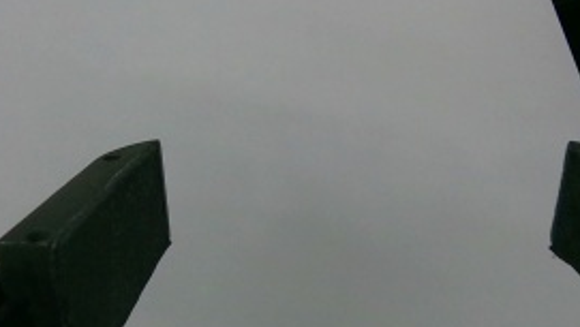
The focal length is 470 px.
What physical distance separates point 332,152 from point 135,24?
0.370ft

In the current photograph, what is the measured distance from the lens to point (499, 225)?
190 millimetres

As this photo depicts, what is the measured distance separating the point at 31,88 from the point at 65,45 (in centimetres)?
2.7

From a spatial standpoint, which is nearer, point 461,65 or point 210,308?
point 210,308

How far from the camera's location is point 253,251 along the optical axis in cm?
16.6

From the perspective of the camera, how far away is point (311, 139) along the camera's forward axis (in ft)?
0.654

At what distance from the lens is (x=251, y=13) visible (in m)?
0.240

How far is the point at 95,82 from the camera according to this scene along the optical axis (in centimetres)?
19.8

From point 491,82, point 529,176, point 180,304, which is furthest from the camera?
point 491,82

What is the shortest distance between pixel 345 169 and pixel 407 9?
13.0cm

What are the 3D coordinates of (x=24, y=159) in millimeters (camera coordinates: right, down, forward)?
(-95, -2, 173)

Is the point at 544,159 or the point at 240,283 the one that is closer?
the point at 240,283

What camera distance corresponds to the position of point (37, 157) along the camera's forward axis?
174mm

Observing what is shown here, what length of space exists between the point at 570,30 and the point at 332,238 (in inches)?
47.16

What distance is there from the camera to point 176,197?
0.173 meters

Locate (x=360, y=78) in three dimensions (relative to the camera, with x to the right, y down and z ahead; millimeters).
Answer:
(35, -43, 227)

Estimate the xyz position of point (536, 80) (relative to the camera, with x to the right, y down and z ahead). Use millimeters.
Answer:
(139, -47, 251)

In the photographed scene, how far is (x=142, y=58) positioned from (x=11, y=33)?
56mm

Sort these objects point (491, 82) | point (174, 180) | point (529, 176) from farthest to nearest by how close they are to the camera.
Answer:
point (491, 82) → point (529, 176) → point (174, 180)

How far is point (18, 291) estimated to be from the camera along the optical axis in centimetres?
6.6

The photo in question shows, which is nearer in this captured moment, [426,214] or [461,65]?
[426,214]

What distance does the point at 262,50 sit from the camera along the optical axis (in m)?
0.226

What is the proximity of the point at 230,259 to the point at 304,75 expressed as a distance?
98 mm
